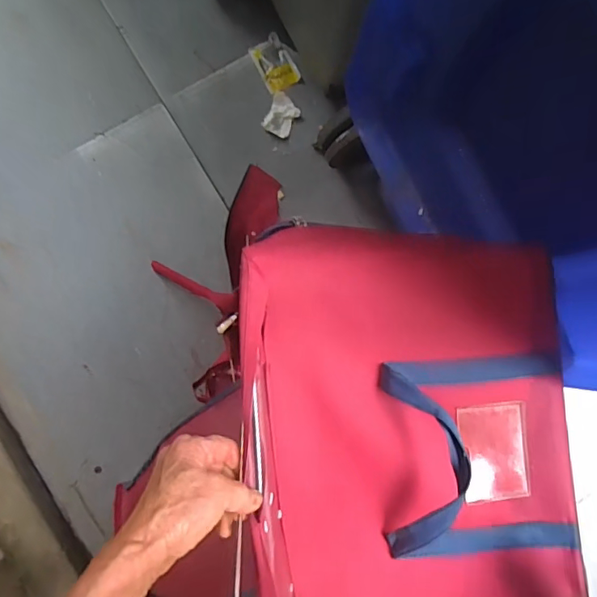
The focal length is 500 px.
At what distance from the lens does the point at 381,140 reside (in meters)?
0.675

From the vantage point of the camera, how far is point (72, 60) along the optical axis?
1067 millimetres

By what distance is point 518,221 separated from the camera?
1.820 ft

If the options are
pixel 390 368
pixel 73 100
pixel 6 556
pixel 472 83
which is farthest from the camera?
pixel 73 100

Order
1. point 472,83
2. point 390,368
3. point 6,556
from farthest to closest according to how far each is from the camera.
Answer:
point 6,556
point 472,83
point 390,368

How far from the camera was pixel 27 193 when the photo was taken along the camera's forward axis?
1018 millimetres

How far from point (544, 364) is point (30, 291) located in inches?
36.95

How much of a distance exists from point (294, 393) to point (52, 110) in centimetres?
90.6

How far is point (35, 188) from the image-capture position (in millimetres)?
1019

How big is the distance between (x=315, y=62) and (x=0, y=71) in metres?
0.669

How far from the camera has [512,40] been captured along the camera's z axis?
0.442 meters

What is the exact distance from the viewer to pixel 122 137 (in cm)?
104.1

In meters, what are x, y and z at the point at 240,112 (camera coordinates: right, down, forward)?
(-0.124, -0.398, 1.062)

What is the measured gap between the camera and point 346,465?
1.539 ft

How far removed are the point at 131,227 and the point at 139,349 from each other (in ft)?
0.824

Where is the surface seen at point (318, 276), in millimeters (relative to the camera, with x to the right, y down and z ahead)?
(18, -20, 446)

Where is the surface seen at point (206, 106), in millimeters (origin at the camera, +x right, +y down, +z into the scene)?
(-197, -412, 1064)

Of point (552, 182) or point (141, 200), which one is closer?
point (552, 182)

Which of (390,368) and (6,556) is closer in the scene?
(390,368)

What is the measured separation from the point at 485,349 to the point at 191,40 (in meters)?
0.968

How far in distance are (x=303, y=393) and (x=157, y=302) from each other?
63.7 cm

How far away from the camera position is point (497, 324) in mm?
468

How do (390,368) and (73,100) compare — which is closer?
(390,368)
